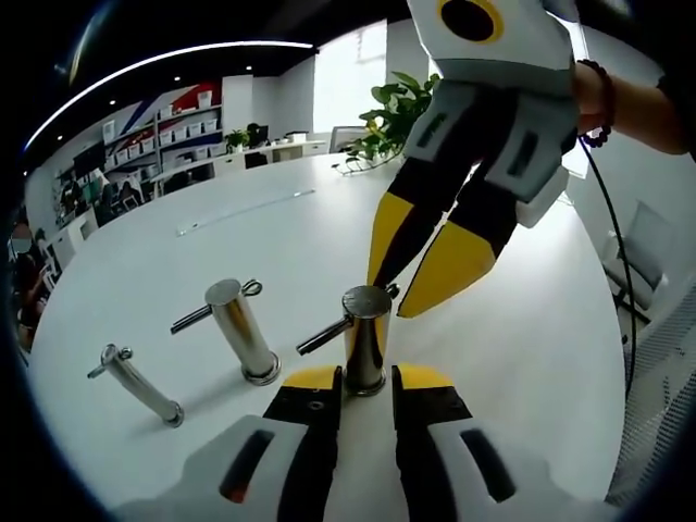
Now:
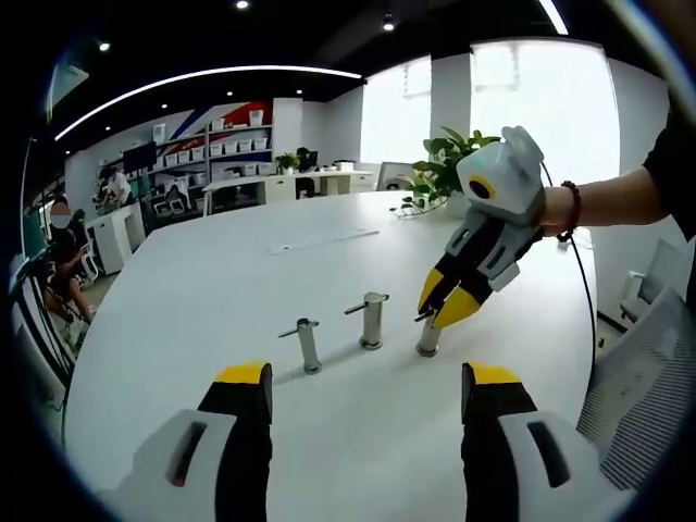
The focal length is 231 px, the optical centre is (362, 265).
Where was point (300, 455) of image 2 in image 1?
out of view
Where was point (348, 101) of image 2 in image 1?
[300, 73]
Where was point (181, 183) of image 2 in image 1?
[133, 178]
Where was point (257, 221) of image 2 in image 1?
[185, 199]
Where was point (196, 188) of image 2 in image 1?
[148, 181]
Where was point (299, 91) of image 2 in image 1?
[249, 68]
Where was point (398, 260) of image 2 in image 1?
[333, 220]
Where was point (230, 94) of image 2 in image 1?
[177, 78]
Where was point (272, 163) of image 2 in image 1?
[222, 143]
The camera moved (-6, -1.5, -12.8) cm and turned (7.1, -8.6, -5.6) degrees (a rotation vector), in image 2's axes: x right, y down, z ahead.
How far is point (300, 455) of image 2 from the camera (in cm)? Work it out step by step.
Match in image 1: out of view, so can't triangulate
Depth by eye ≈ 13.2 cm
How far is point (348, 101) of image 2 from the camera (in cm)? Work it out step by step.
Match in image 1: (300, 73)
Lens distortion: too large to triangulate
Depth by eye ≈ 412.3 cm
